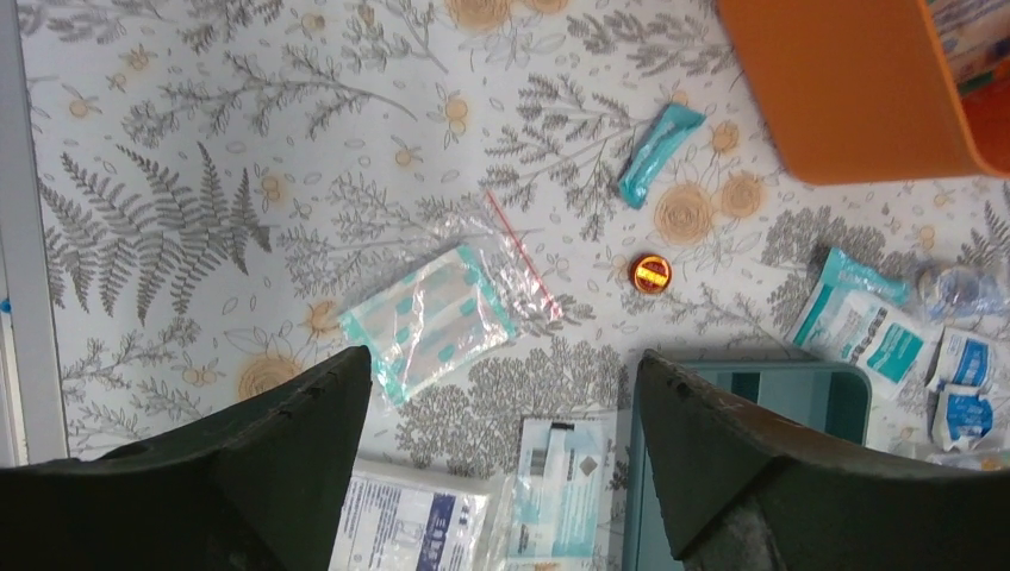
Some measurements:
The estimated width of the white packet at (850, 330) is 48 mm.
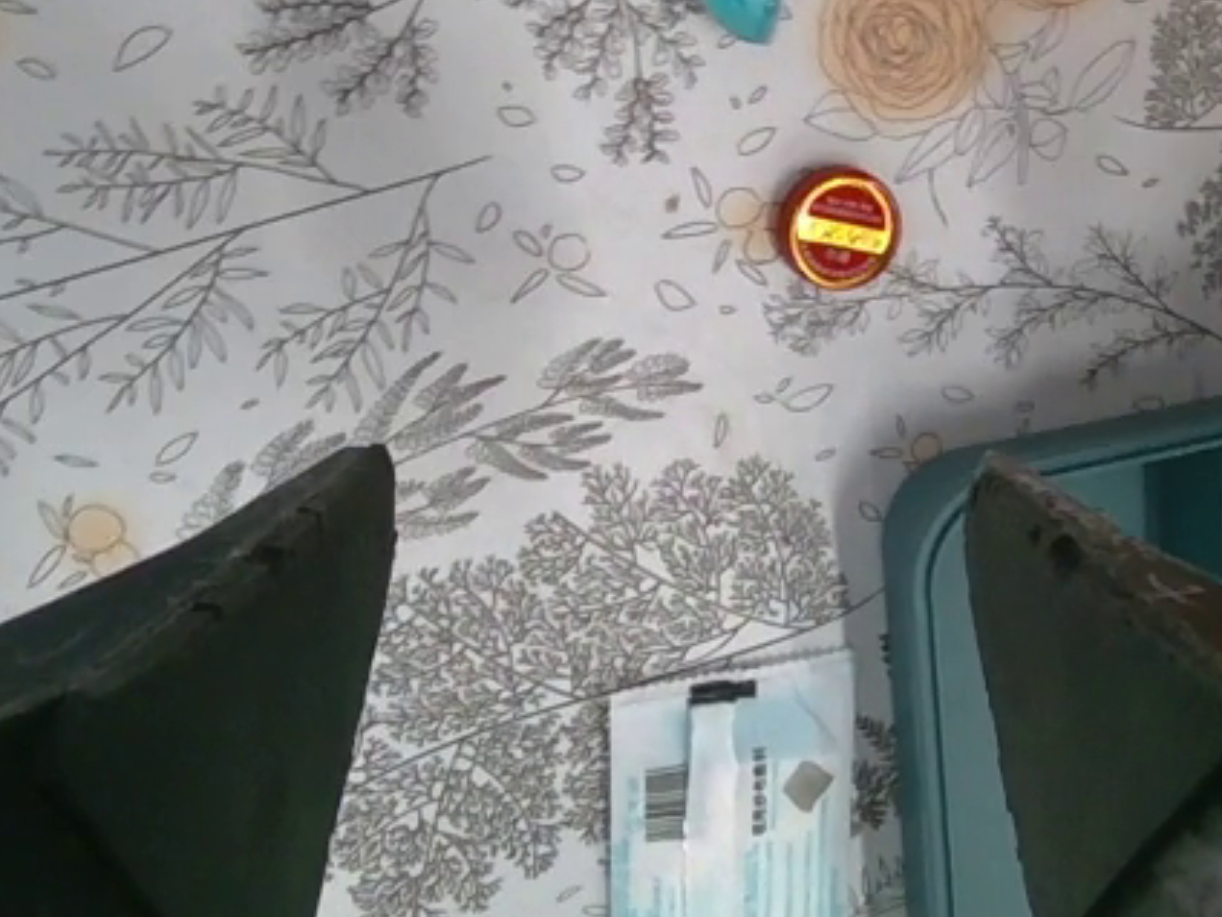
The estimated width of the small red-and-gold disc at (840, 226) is 27 mm.
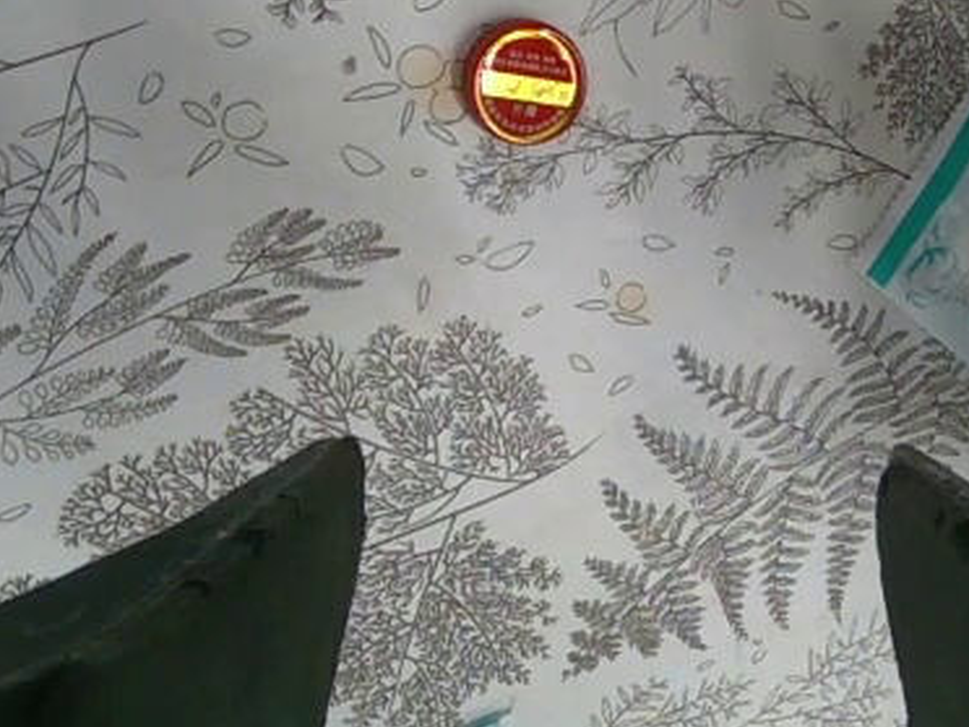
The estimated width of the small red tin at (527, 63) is 25 mm.
